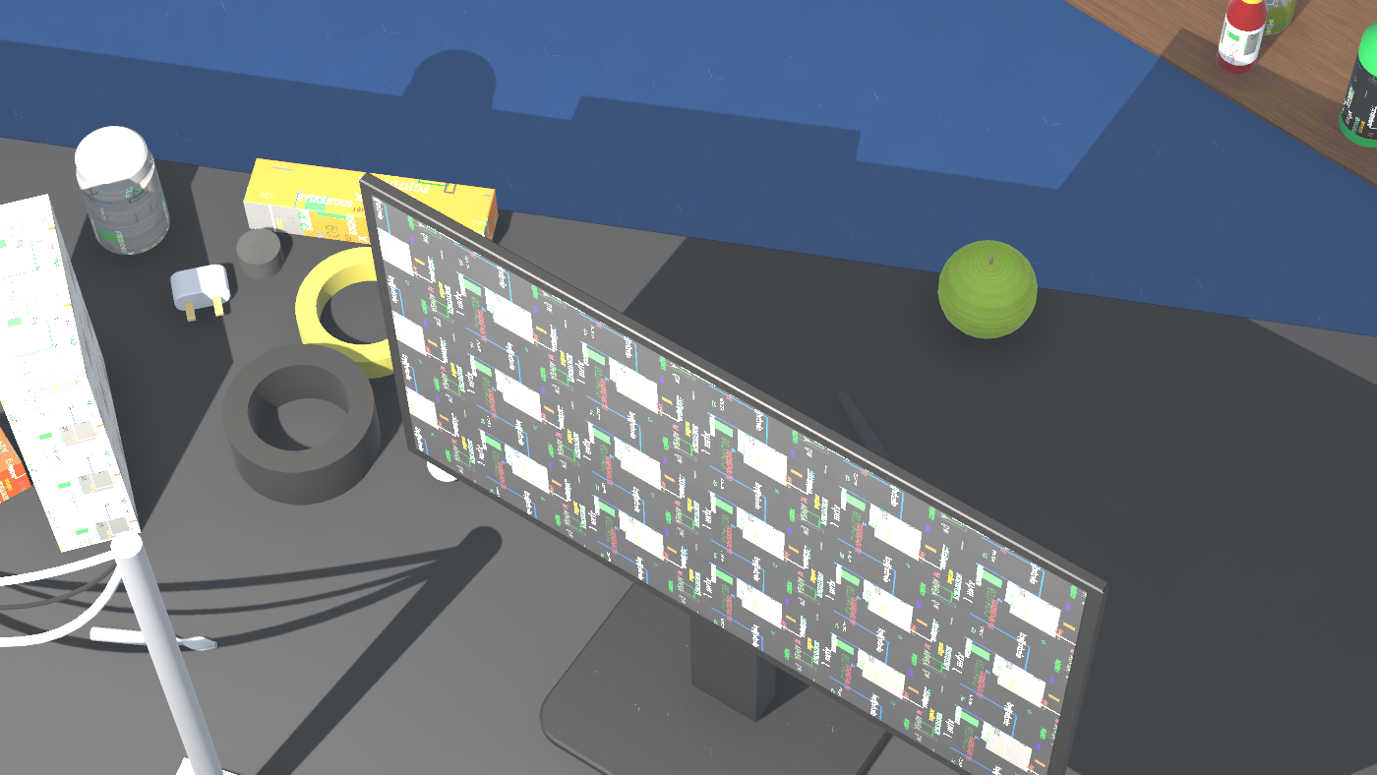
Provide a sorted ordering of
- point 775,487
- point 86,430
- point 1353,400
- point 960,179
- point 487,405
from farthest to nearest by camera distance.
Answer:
1. point 960,179
2. point 1353,400
3. point 86,430
4. point 487,405
5. point 775,487

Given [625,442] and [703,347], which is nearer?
[625,442]

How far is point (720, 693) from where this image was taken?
6.774 feet

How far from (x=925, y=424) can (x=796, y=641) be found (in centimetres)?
35.8

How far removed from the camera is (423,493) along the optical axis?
2182 millimetres

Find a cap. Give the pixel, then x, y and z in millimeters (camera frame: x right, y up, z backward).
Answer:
(260, 254), at (-336, 105, -2275)

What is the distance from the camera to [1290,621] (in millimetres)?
2116

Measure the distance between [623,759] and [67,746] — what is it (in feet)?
1.308

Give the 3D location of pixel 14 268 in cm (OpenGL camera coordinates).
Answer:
(-47.2, 8.3, -202.9)

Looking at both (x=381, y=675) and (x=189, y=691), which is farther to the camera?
(x=381, y=675)

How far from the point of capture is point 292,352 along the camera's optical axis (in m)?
2.193

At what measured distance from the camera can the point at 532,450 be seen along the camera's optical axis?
75.44 inches

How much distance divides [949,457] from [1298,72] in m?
1.291

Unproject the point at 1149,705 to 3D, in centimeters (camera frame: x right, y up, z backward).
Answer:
(33.1, -22.9, -208.1)

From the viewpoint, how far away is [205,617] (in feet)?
6.982

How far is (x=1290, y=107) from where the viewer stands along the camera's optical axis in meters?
3.283

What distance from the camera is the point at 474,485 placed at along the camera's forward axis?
6.620 feet

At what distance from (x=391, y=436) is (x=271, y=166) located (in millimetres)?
253
